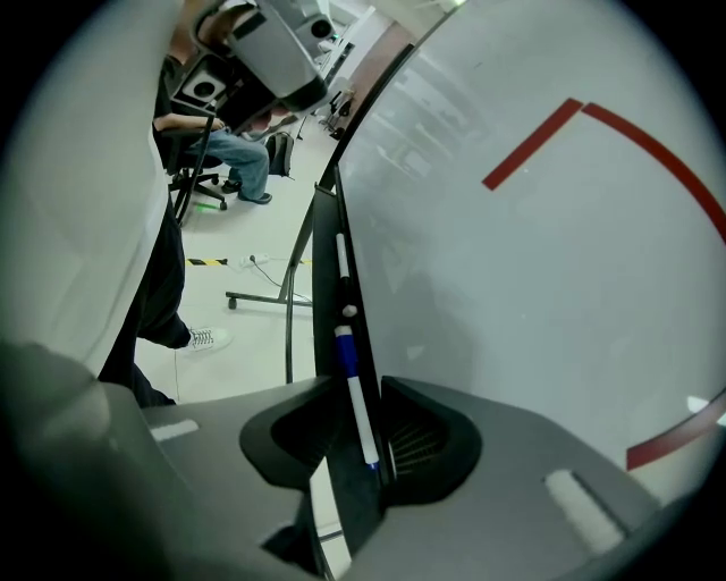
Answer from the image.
For this image, is the dark tray @ (x=337, y=284) less than 0.39 m away from the camera?
yes
is the camera less than 0.08 m away from pixel (x=402, y=371)
no
how far past pixel (x=490, y=212) is pixel (x=452, y=171), depth-wise
0.022 m
What's the depth to pixel (x=472, y=280)?
0.079 m
Check which of pixel (x=458, y=287) and pixel (x=369, y=292) is farther from the camera.
pixel (x=369, y=292)
